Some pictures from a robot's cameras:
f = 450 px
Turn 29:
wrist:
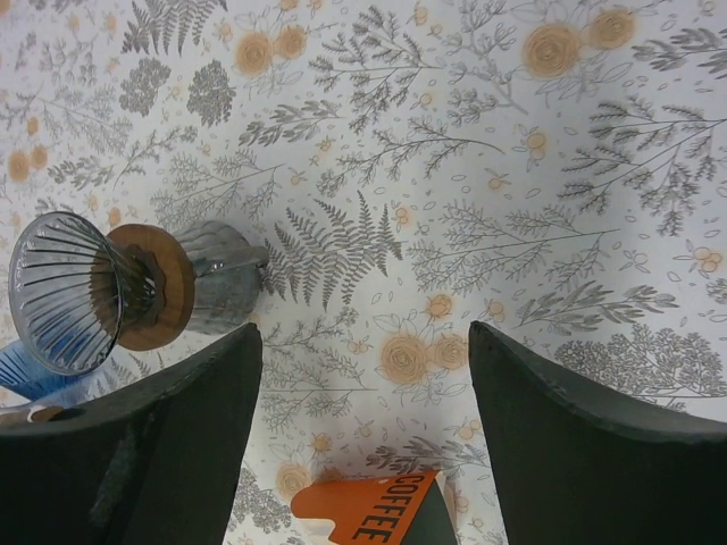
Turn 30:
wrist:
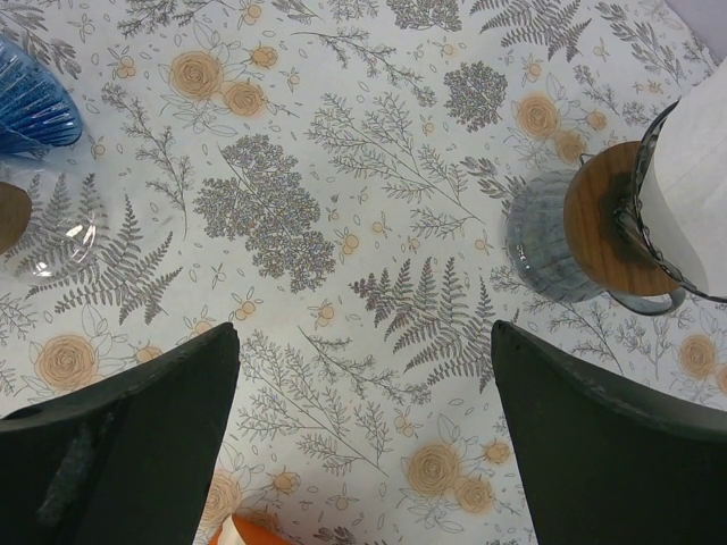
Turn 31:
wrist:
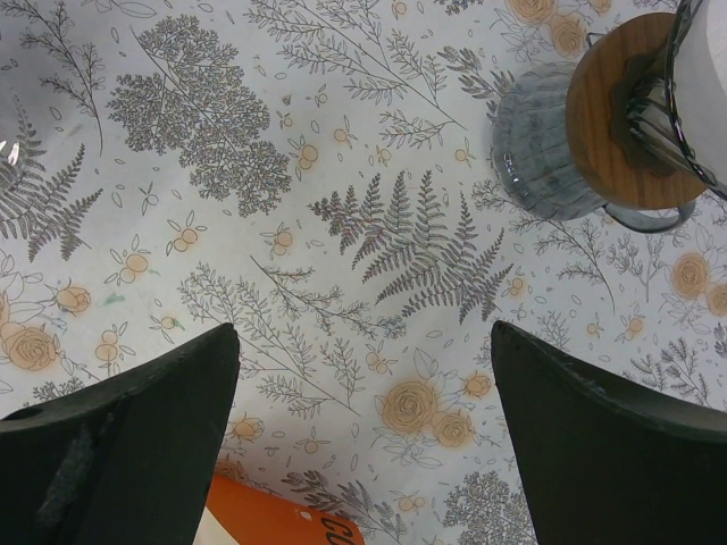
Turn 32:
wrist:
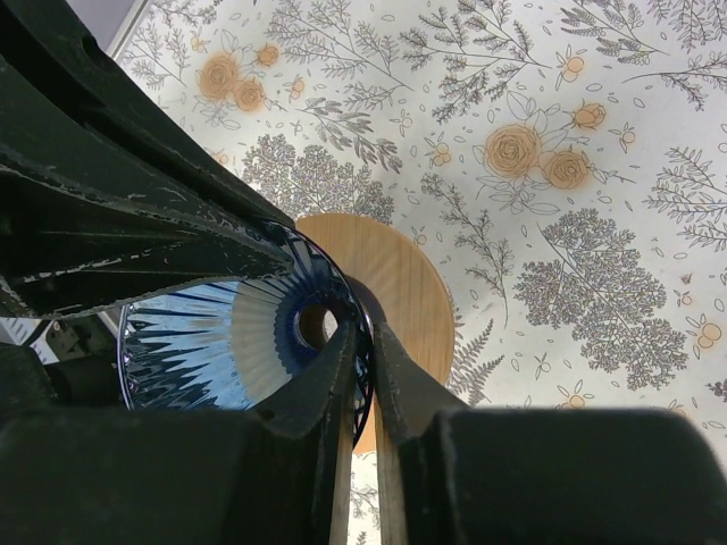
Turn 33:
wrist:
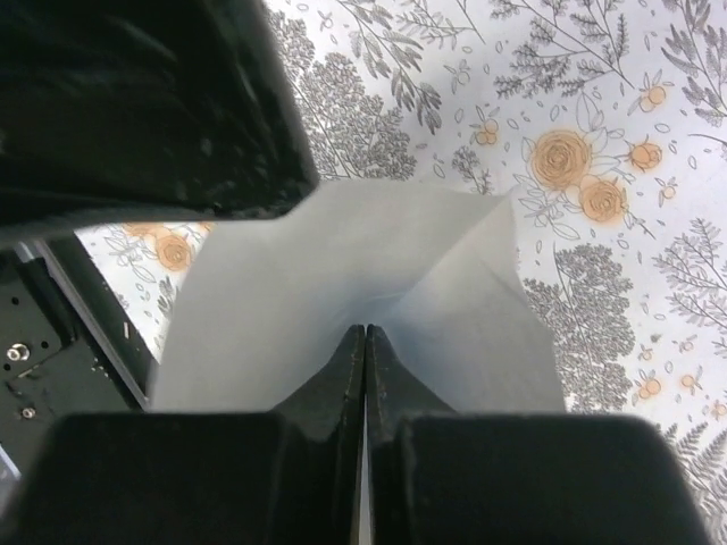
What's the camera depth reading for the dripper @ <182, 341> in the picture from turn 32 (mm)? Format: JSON {"answer_mm": 176}
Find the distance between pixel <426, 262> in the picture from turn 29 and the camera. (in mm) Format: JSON {"answer_mm": 370}
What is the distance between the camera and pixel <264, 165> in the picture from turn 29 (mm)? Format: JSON {"answer_mm": 420}
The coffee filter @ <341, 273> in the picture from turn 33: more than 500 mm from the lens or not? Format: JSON {"answer": false}
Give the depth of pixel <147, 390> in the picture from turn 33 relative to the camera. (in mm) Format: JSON {"answer_mm": 363}
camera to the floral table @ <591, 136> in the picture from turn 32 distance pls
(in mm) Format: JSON {"answer_mm": 309}
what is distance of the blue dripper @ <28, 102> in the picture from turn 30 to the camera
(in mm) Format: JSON {"answer_mm": 322}
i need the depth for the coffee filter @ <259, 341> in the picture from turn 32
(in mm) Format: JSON {"answer_mm": 204}
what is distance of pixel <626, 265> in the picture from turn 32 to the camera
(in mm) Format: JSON {"answer_mm": 302}
